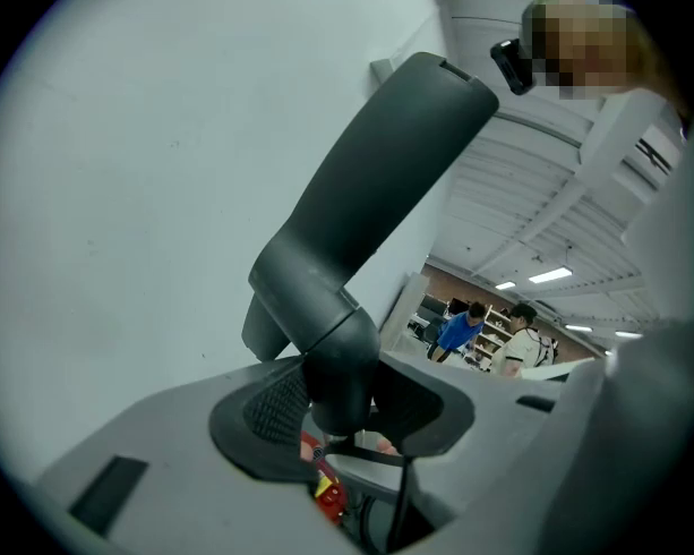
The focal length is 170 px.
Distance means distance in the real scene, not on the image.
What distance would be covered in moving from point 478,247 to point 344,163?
4.543m

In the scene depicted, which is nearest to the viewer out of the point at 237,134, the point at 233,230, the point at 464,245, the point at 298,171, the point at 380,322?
the point at 237,134

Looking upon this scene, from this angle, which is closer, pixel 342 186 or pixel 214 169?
pixel 342 186

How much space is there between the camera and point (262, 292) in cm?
8.4

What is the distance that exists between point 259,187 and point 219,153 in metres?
0.070

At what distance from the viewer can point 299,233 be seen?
0.079 metres

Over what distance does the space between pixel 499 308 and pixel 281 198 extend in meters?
7.126

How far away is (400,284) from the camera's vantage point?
3.872 ft

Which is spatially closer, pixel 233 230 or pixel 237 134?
pixel 237 134

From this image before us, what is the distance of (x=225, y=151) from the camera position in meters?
0.146

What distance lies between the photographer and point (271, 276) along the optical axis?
0.261 feet

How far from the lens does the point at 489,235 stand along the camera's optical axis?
105.59 inches

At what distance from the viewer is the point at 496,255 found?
318.0 cm

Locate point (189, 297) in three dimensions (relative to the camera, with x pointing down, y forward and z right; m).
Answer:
(0.028, 0.180, -0.212)

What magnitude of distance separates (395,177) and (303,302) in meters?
0.067

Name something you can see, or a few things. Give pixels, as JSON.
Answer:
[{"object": "ribbed ceiling", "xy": [568, 202]}]

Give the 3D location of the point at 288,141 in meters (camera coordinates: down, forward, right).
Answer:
(-0.197, 0.199, -0.084)

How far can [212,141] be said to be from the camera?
0.418 ft
